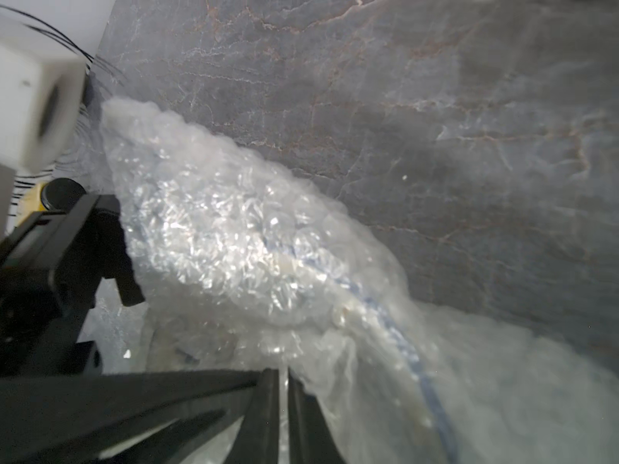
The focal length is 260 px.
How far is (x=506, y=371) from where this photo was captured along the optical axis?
104mm

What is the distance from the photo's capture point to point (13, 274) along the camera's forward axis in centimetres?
7.8

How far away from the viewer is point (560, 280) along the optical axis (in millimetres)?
101

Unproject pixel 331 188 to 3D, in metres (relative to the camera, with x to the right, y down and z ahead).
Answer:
(0.011, -0.023, 0.146)

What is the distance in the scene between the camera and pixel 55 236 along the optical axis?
0.305 ft

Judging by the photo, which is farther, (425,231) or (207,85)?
(207,85)

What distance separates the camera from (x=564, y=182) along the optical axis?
0.104 meters

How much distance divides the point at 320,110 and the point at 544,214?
11.4 cm

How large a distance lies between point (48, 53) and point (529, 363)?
174 mm

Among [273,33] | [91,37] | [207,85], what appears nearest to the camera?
[273,33]

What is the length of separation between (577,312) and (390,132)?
96mm

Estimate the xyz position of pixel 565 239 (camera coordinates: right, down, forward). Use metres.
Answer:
(0.090, 0.002, 0.102)

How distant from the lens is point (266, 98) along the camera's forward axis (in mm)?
179

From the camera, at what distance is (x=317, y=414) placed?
2.58 inches

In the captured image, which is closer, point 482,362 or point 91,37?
point 482,362

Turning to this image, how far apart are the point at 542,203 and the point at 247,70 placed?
191mm

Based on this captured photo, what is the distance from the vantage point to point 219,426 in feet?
0.262
